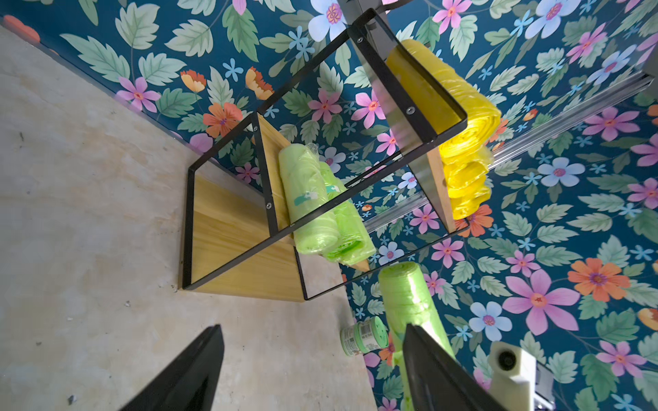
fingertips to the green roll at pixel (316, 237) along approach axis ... 14.8 centimetres
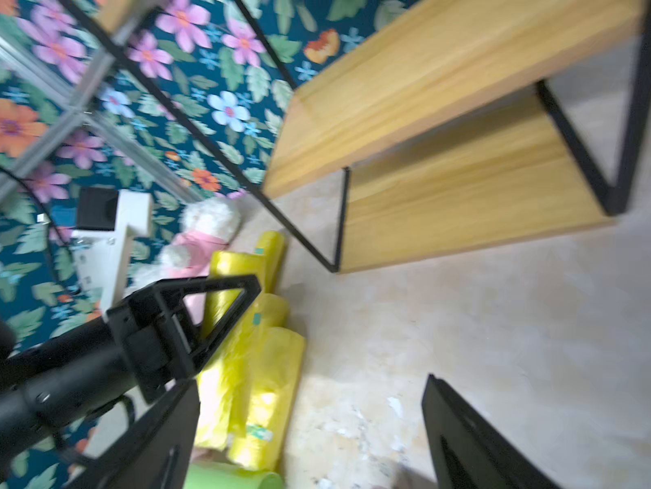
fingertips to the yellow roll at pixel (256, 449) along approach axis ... 10.1 centimetres
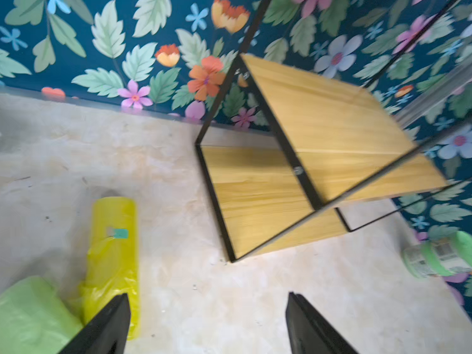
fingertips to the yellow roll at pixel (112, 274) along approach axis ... 8.5 centimetres
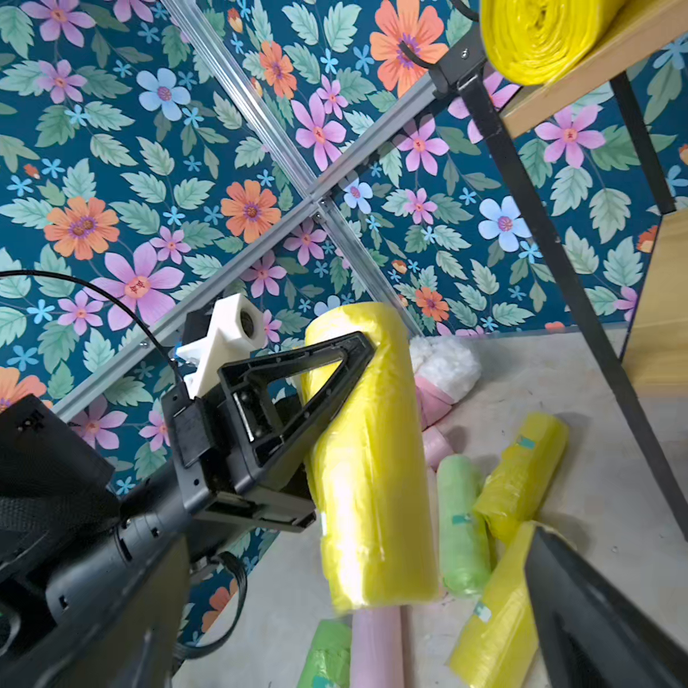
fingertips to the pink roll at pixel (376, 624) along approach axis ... 15.9 centimetres
